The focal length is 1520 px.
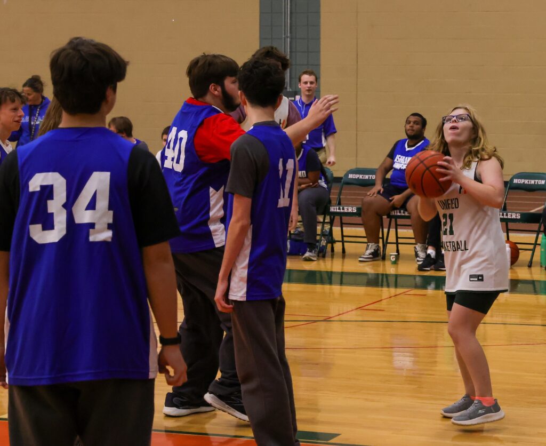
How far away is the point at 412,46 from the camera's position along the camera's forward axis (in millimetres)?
23306

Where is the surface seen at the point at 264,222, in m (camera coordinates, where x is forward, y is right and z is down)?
(5.85, -0.03, 0.00)

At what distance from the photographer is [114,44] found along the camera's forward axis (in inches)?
998

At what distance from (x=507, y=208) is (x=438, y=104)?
222cm

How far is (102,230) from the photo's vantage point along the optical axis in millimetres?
3760

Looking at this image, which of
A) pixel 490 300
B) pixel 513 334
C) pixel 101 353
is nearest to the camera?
pixel 101 353

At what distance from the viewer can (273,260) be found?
5932 millimetres

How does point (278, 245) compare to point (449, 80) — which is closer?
point (278, 245)

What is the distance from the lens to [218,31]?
2465 centimetres

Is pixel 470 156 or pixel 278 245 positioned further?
pixel 470 156

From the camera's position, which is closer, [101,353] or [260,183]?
[101,353]

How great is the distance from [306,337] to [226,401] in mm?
3282

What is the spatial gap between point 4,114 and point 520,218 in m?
8.60

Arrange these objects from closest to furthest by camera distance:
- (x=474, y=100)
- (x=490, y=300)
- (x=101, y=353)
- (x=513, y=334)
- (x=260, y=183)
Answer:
1. (x=101, y=353)
2. (x=260, y=183)
3. (x=490, y=300)
4. (x=513, y=334)
5. (x=474, y=100)

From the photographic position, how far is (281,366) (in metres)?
5.98

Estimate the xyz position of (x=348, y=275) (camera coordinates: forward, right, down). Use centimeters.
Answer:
(1539, 77, 52)

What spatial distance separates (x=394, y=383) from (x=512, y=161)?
15.0 m

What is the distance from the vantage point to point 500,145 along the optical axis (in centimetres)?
2303

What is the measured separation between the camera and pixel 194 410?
7479mm

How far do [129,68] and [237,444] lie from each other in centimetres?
1920

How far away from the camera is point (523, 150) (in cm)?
2295

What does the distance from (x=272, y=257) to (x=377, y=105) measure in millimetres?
18069

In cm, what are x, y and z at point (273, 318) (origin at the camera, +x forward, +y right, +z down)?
(598, 0, 37)
